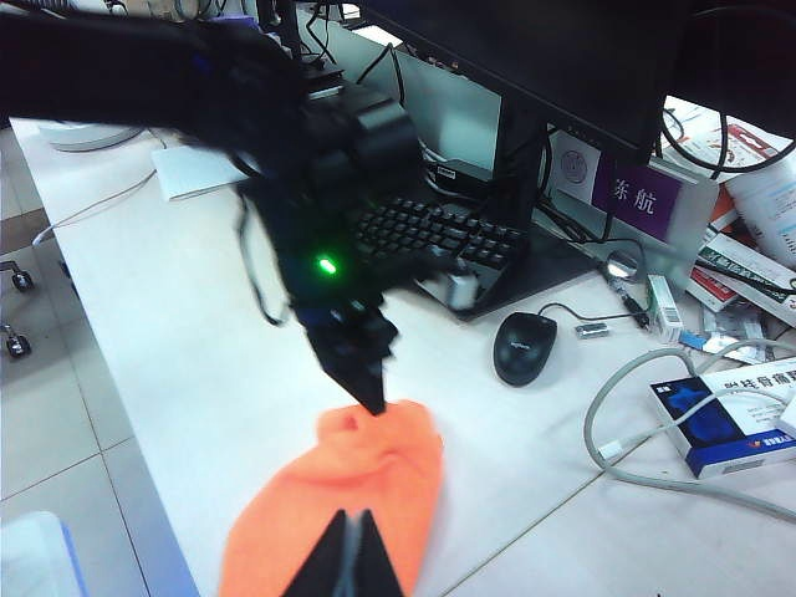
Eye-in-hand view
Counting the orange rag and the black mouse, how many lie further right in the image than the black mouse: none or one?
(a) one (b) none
b

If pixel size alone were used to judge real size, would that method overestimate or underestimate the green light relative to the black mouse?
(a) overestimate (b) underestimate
a

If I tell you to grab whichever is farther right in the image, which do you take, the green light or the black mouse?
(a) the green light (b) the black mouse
b

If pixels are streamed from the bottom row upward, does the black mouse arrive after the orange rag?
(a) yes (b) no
a

